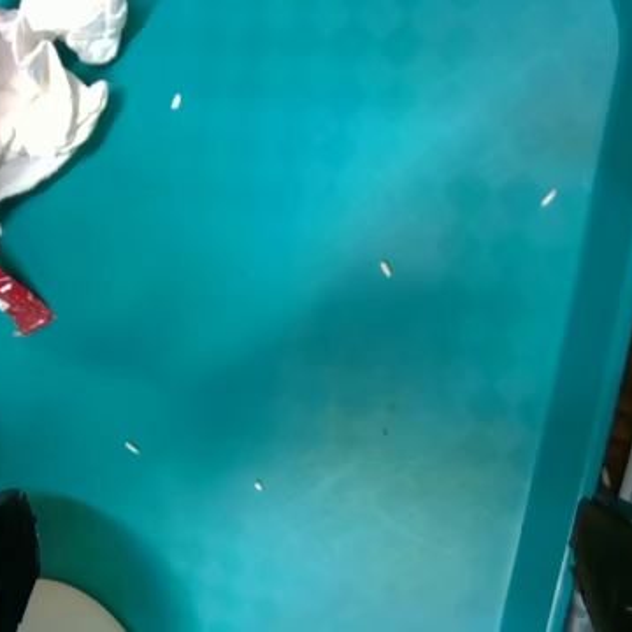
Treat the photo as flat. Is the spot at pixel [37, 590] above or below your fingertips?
In the photo, the spot at pixel [37, 590] is below the fingertips.

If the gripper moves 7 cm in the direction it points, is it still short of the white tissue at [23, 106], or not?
Yes.

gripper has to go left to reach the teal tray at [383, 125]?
No.

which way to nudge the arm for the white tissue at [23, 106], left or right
It's left for the white tissue at [23, 106].

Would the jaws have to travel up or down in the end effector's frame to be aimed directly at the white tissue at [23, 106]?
It's up.

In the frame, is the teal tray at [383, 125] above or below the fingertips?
The teal tray at [383, 125] appears above the fingertips in the frame.

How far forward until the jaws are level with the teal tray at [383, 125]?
12.7 cm ahead.

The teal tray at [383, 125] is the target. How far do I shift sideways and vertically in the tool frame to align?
It's 2.5 cm right and 4.9 cm up in the gripper's frame.

